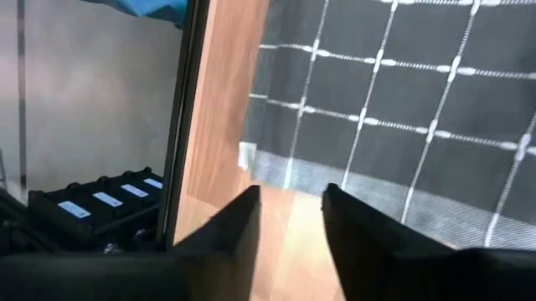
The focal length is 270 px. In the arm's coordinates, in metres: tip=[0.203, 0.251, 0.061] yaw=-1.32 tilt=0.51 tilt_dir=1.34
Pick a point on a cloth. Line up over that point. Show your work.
Cloth: pixel (391, 115)
Going straight down, the gripper lands at: (333, 167)
Error right in the image ≈ 0.032 m
Error up in the image ≈ 0.032 m
Image right, in the arm's axes = (cos(yaw), sin(yaw)) = (cos(-1.32), sin(-1.32)) = (0.248, -0.969)
Image up, in the arm's axes = (-sin(yaw), cos(yaw)) = (0.969, 0.248)
Move = error right · image right + error up · image up = 0.032 · (0.248, -0.969) + 0.032 · (0.969, 0.248) = (0.039, -0.023) m
New position = tip + move = (0.203, 0.251) + (0.039, -0.023) = (0.242, 0.228) m
Length of the move = √(0.039² + (-0.023)²) = 0.045 m
Lined up before the move (within 0.02 m)? 0.045 ≥ 0.02, so no
